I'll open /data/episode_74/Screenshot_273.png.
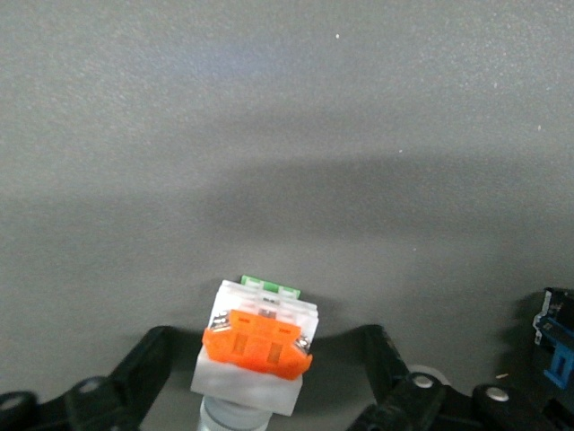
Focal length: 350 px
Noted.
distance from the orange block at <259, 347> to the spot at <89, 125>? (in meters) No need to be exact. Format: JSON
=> {"value_m": 0.10}
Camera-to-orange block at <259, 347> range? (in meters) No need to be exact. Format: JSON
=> {"value_m": 0.11}
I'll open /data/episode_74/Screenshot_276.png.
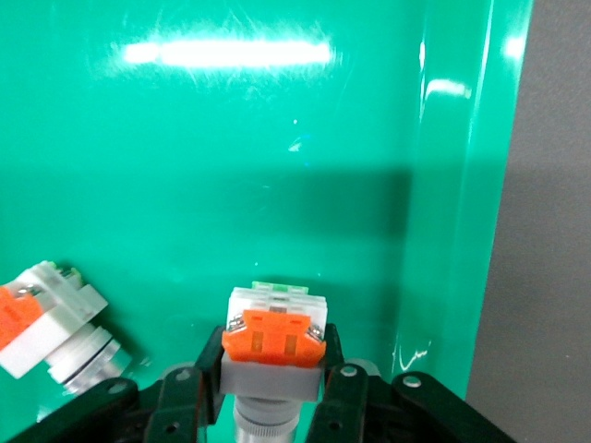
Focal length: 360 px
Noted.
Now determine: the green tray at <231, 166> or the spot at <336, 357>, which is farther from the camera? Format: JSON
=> {"value": "green tray at <231, 166>"}
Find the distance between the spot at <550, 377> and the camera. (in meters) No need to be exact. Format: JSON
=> {"value_m": 0.18}
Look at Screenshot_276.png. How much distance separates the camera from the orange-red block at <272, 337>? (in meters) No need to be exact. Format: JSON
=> {"value_m": 0.13}
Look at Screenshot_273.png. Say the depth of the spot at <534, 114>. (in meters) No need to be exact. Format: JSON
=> {"value_m": 0.12}
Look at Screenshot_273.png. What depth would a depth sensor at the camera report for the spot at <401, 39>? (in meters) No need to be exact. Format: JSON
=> {"value_m": 0.12}
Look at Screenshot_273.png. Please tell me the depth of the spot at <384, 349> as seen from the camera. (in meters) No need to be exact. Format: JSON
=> {"value_m": 0.13}
